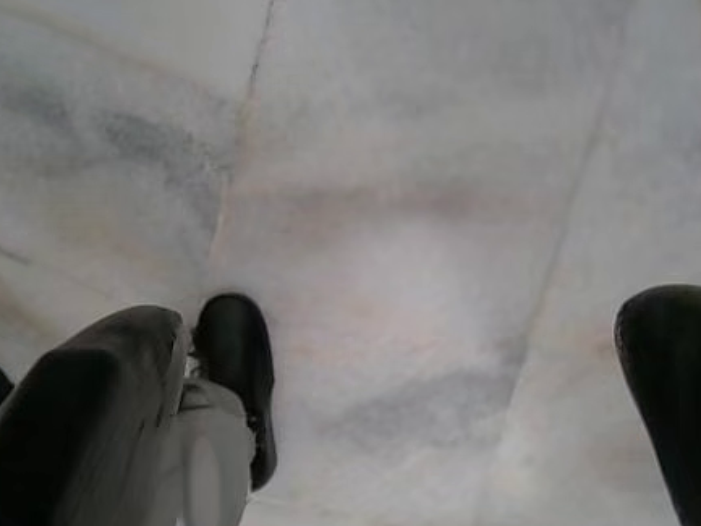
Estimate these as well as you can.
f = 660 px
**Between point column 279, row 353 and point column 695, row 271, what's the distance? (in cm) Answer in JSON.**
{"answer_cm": 40.7}

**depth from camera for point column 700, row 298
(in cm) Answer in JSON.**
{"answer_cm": 9.1}

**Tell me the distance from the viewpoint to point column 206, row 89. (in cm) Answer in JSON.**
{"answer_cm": 61.4}

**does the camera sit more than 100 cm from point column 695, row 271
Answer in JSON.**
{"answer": false}

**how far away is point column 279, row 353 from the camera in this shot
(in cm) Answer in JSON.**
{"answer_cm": 63.4}

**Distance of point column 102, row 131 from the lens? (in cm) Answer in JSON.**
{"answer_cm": 61.4}

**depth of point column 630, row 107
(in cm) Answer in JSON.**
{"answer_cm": 63.4}

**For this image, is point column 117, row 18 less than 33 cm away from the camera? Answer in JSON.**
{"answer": false}

